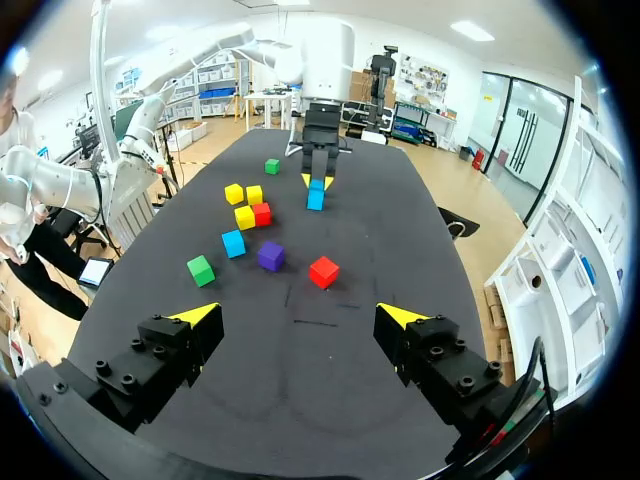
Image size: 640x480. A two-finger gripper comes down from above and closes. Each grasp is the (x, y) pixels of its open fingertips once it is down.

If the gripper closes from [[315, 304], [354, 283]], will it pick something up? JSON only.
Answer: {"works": false, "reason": "misses"}

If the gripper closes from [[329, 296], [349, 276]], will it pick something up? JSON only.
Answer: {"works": false, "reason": "misses"}

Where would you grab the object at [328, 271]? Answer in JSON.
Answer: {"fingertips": [[302, 282], [340, 265]]}

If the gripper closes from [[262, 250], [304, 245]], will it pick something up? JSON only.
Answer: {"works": false, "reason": "slips"}

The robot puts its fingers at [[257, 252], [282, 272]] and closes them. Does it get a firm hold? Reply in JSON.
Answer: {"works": true}

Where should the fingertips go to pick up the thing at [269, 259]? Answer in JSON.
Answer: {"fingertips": [[254, 261], [289, 259]]}

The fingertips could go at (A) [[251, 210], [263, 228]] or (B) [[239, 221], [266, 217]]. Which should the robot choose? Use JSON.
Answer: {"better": "A", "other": "too_narrow"}

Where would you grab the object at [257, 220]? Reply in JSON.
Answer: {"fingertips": [[230, 219], [274, 214]]}

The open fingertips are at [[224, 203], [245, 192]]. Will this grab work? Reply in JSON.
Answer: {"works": true}

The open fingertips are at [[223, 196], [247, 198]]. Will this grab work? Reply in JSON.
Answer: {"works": false, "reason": "blocked"}

